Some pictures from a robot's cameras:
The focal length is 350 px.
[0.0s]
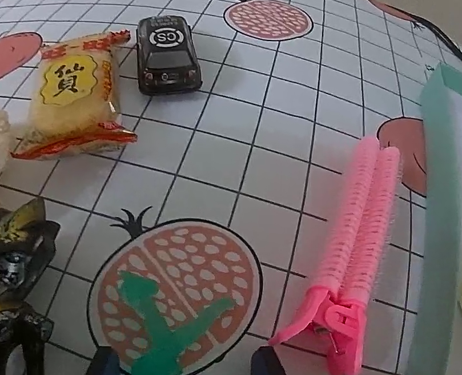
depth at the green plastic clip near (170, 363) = 116mm
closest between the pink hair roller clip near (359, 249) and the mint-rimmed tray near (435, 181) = the pink hair roller clip
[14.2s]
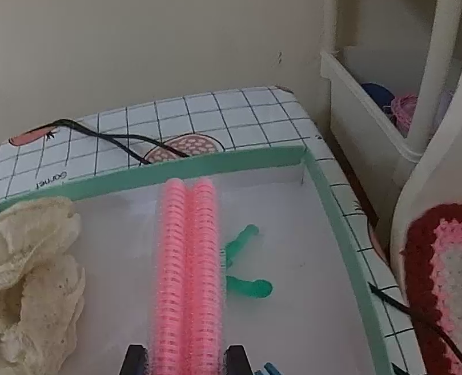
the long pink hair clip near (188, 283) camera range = 122mm
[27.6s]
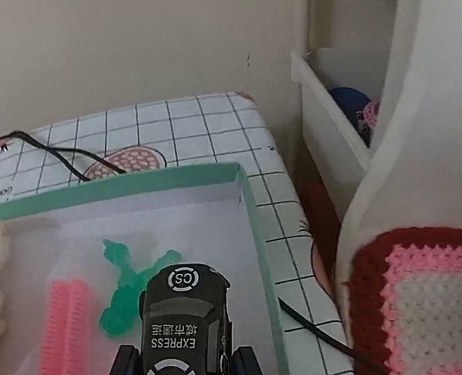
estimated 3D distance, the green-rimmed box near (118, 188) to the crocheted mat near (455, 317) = 228mm
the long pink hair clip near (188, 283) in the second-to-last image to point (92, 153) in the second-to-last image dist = 217mm
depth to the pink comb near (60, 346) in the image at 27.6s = 136mm
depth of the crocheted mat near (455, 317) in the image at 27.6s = 175mm
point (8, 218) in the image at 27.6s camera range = 208mm
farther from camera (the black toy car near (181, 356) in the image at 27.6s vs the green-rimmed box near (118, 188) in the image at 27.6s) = the green-rimmed box
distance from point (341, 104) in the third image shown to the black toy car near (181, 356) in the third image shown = 358mm
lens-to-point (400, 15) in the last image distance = 168mm
